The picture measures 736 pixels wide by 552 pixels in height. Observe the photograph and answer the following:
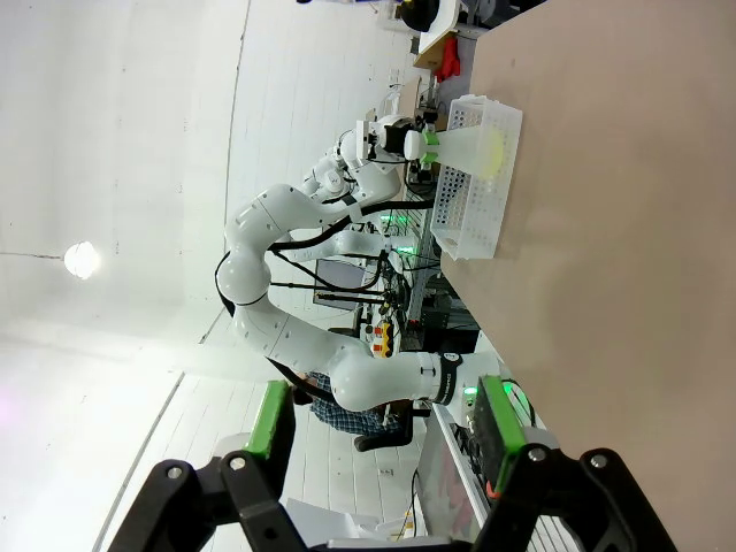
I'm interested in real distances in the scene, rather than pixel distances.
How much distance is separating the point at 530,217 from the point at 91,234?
466.0 cm

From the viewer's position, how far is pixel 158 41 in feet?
10.84

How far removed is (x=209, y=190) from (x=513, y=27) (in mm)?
3925

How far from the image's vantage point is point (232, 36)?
349.2 cm

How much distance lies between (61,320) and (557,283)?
4.64 metres

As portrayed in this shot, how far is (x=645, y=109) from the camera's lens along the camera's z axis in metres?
0.34

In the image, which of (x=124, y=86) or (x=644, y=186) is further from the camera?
(x=124, y=86)

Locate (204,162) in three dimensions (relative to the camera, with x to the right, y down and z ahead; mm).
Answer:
(-1723, -1216, 3917)

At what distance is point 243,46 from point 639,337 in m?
4.33

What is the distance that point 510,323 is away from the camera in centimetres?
64.0

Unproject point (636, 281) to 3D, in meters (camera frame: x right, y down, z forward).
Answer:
(0.265, 0.000, 0.358)

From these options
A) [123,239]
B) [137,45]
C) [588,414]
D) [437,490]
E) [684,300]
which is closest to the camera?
[684,300]

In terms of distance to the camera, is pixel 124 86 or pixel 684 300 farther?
pixel 124 86

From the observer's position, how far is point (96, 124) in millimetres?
3436

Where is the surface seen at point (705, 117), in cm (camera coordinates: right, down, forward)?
(29.3, -14.3, 25.8)

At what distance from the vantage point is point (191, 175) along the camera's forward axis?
3927mm

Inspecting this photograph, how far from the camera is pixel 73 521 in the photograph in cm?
166.2

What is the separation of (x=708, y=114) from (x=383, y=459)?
2.88 meters

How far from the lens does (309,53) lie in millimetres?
3775

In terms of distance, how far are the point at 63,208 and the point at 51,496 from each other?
316.5cm

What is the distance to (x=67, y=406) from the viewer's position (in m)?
2.50

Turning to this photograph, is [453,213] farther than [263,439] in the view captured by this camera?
Yes

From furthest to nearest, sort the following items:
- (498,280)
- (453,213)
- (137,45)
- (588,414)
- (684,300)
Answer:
(137,45), (453,213), (498,280), (588,414), (684,300)
